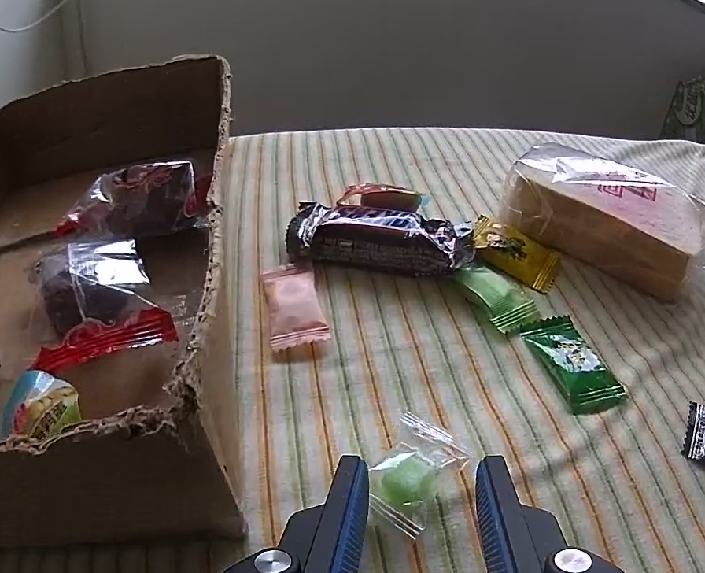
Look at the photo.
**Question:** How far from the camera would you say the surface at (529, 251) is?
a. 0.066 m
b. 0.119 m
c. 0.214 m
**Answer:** c. 0.214 m

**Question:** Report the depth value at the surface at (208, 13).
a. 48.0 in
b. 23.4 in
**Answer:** b. 23.4 in

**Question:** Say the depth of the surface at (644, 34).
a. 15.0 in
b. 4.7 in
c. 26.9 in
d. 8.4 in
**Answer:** c. 26.9 in

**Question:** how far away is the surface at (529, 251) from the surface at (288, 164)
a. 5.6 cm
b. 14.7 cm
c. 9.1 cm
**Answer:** b. 14.7 cm

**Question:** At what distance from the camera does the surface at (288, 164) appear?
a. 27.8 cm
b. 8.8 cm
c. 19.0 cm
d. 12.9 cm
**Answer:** a. 27.8 cm

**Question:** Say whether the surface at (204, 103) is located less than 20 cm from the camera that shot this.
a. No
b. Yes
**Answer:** a. No

